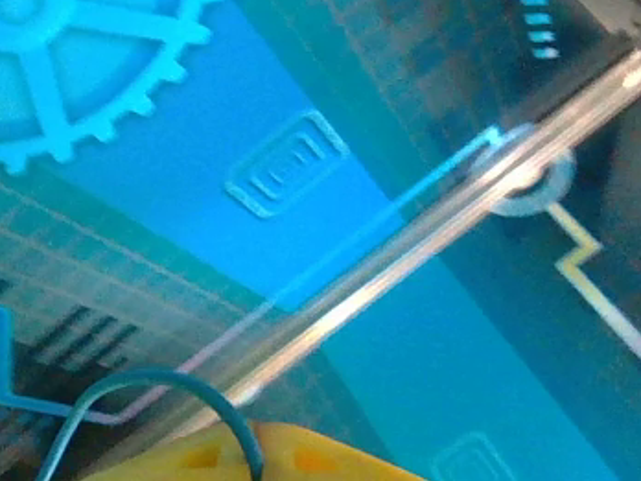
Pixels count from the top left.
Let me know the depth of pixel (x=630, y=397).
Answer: Around 0.798 metres.
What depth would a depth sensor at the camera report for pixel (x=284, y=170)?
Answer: Around 0.697 metres.
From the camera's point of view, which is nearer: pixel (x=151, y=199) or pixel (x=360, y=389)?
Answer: Pixel (x=151, y=199).
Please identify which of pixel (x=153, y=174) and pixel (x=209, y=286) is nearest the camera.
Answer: Pixel (x=153, y=174).
